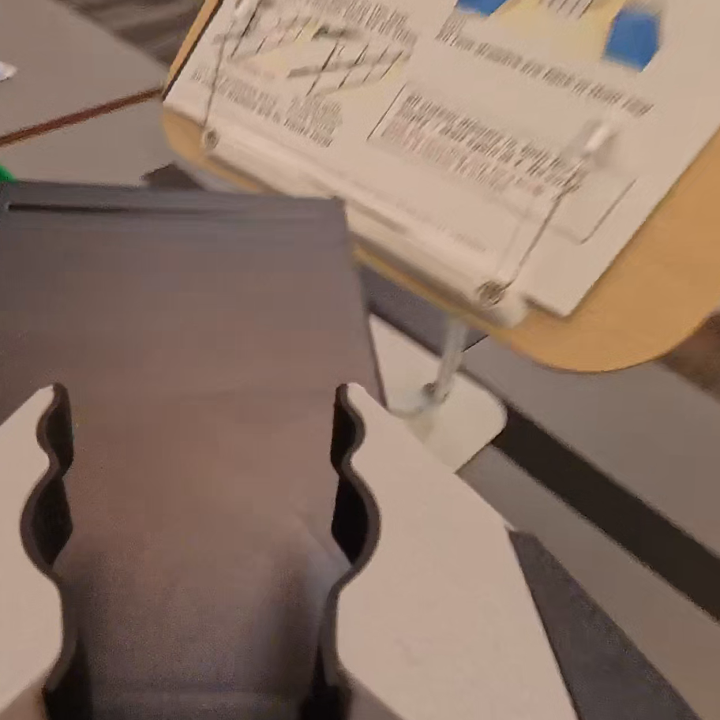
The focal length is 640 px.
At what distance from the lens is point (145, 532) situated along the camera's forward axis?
153 mm

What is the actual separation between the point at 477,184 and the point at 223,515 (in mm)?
249

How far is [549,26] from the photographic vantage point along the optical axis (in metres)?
0.365

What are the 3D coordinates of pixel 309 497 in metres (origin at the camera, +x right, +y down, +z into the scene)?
(-0.015, 0.038, 0.173)

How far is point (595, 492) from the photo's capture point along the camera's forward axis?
493 millimetres

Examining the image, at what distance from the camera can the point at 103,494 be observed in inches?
6.23

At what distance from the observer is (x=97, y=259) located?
9.20 inches

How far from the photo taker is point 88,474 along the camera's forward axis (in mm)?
162

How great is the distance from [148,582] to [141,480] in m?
0.032

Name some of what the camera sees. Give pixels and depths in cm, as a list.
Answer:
- black cabinet [167, 316]: 21.8 cm

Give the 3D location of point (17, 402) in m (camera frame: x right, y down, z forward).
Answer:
(-0.105, 0.012, 0.177)

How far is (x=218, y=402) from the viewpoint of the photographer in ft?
0.630

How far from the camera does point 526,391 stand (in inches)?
21.87

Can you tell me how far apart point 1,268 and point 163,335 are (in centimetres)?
7.2
